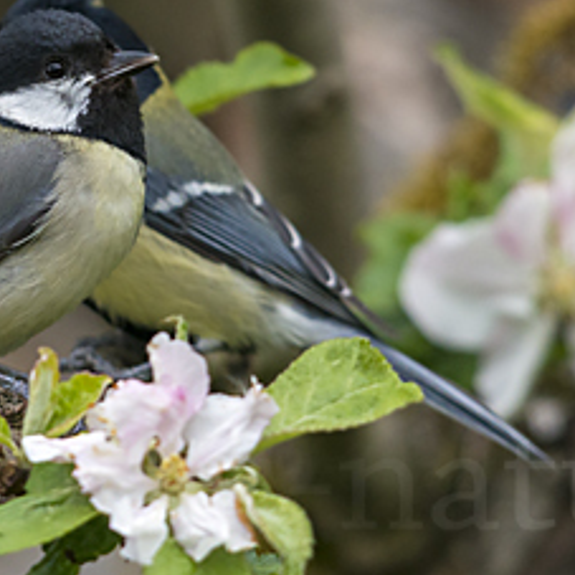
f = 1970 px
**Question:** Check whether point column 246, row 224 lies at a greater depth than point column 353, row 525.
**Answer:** No

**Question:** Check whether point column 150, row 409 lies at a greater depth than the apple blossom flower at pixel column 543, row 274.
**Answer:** No

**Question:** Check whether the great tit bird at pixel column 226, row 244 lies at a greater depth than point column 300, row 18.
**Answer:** No

